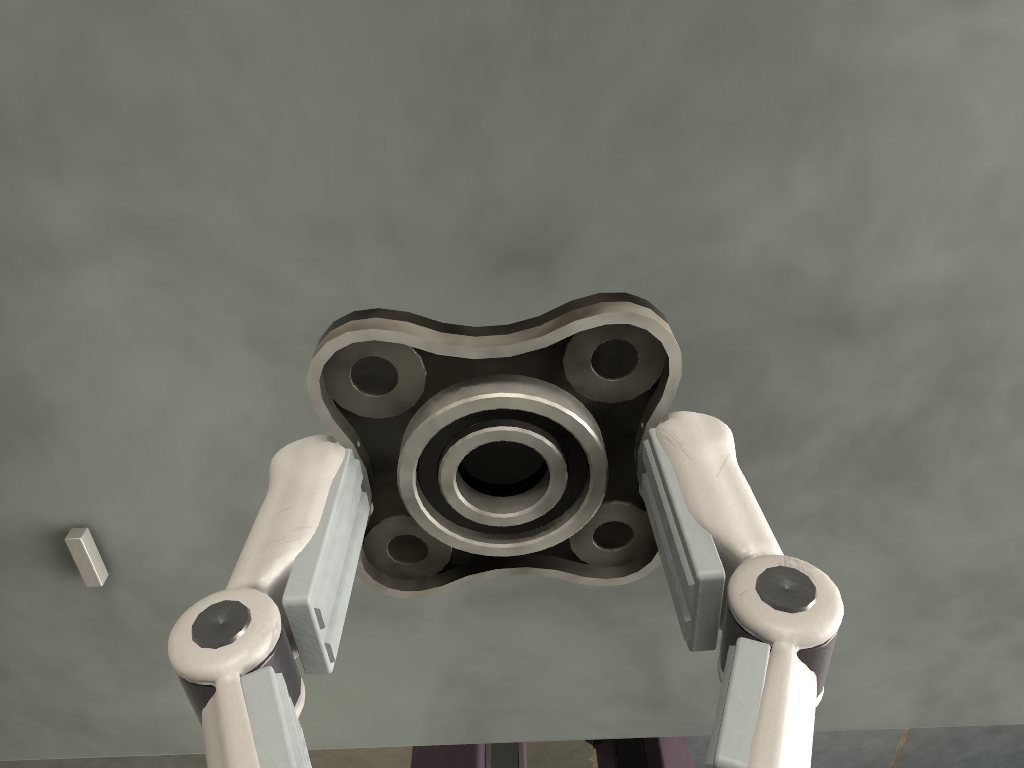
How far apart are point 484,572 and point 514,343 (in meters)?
0.046

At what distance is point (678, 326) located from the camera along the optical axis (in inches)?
9.18

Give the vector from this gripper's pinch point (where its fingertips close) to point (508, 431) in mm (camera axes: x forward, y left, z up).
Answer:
(-3, -1, 10)

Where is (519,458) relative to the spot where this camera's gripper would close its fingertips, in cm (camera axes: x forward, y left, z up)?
(0.9, -0.3, 0.5)

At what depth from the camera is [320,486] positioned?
0.111 metres

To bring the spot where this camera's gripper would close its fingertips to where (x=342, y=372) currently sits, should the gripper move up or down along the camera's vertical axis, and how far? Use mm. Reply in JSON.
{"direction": "up", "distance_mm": 19}

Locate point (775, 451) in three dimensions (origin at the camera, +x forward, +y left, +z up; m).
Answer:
(0.260, -0.089, -0.023)

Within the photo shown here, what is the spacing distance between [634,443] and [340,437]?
0.046 meters

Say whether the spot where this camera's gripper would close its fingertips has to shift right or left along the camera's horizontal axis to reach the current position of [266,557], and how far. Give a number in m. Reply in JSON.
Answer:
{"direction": "left", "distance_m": 0.030}

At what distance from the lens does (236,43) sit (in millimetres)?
187

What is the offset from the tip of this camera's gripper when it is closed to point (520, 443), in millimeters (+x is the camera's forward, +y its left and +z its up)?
(8, -3, 7)

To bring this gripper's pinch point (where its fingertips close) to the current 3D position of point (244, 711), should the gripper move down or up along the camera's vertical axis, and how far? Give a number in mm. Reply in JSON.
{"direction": "down", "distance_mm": 18}

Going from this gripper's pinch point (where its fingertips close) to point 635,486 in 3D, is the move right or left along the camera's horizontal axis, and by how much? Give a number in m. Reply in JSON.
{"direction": "right", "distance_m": 0.022}

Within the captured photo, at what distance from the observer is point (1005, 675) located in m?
0.331

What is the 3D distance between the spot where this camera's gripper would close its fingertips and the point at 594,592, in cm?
19.1

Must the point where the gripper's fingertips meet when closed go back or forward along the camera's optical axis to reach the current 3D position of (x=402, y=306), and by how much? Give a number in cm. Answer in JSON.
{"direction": "forward", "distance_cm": 10.8}

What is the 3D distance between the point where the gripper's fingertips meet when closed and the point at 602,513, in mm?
21

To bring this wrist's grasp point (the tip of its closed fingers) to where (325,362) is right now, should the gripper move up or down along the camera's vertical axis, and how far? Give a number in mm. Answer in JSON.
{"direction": "up", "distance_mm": 20}

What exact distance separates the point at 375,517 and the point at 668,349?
0.057 m

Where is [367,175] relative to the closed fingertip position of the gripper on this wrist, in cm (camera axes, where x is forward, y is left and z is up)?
(8.7, 3.7, 7.3)
